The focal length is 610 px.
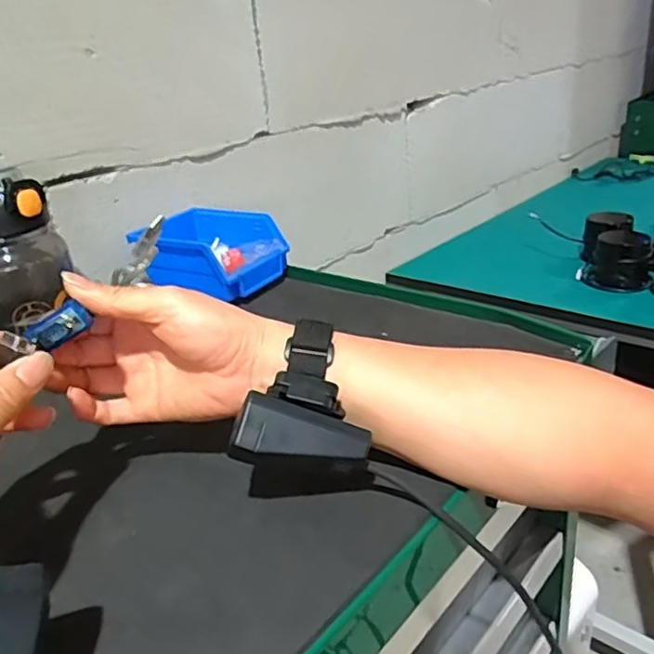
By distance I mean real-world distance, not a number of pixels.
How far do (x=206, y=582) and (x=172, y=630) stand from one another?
28 mm

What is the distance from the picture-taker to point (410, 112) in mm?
1032

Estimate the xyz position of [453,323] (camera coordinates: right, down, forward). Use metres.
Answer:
(0.114, -0.003, 0.551)

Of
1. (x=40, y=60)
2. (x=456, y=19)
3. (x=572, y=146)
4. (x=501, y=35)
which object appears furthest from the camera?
(x=572, y=146)

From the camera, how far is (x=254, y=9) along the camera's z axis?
2.517 feet

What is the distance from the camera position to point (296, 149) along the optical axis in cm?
85.4

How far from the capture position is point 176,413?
0.366 metres

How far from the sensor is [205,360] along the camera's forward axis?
34.6 centimetres

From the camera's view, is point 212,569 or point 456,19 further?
point 456,19

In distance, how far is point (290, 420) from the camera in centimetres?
31.5

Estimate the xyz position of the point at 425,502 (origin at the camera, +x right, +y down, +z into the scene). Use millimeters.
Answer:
(53, 94, 330)

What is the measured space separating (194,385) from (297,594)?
0.132m

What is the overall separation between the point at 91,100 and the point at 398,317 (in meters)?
0.391

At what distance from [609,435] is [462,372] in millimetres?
83

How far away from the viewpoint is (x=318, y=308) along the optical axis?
2.044 ft

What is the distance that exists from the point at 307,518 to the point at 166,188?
0.492 meters

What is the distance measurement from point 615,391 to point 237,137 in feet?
1.916

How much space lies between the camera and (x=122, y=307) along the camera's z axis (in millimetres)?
341

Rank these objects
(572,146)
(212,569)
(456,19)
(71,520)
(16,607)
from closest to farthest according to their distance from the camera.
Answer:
(16,607), (212,569), (71,520), (456,19), (572,146)

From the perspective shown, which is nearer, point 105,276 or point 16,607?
point 16,607

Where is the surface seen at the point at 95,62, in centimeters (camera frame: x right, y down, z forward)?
(-24.0, -27.3, 63.3)

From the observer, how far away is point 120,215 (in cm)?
67.0

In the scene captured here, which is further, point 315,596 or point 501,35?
point 501,35
